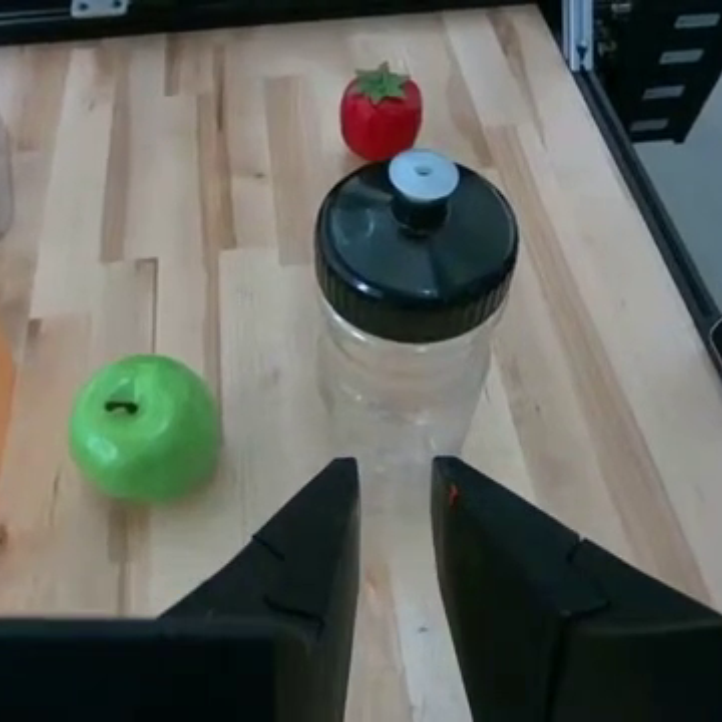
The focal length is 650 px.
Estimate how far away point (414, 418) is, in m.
0.268
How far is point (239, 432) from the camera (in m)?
0.398
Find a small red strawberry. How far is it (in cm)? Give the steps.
Pixel: (380, 111)
Edge pixels: (339, 112), (422, 112)
Apparent span = 422 - 339 = 83 px
Real span ≈ 6.1 cm
Depth = focal length * real span / apparent span = 650 * 6.1 / 83 = 47.8 cm
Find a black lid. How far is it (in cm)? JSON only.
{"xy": [416, 229], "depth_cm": 20.3}
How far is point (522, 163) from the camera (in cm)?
51.9
